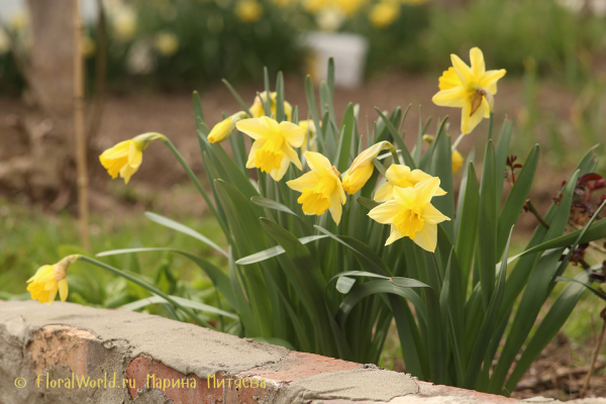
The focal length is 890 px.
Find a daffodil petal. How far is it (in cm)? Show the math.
Position in the image: (450, 97)
Edges: (431, 100), (466, 95)
Size in the image = √((466 − 431)² + (100 − 95)²) = 35 px
True size ≈ 3.6 cm
Depth = focal length × true size ÷ size in the image = 890 × 3.6 ÷ 35 = 91.5 cm
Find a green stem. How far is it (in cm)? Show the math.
Position in the image: (145, 287)
Edges: (80, 256), (213, 328)
Size in the image = √((213 − 80)² + (328 − 256)²) = 151 px
True size ≈ 16.4 cm
Depth = focal length × true size ÷ size in the image = 890 × 16.4 ÷ 151 = 96.7 cm
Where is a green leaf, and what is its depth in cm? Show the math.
Position in the image: (179, 301)
Edges: (121, 306), (237, 316)
Size in the image = √((237 − 121)² + (316 − 306)²) = 116 px
True size ≈ 14.1 cm
Depth = focal length × true size ÷ size in the image = 890 × 14.1 ÷ 116 = 108.2 cm
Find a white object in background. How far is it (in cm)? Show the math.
Position in the image: (340, 54)
Edges: (302, 36), (363, 70)
Size in the image = √((363 − 302)² + (70 − 36)²) = 70 px
True size ≈ 27.1 cm
Depth = focal length × true size ÷ size in the image = 890 × 27.1 ÷ 70 = 344.6 cm
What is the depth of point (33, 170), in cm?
189.0
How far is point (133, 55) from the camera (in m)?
3.408
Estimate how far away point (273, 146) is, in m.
0.867
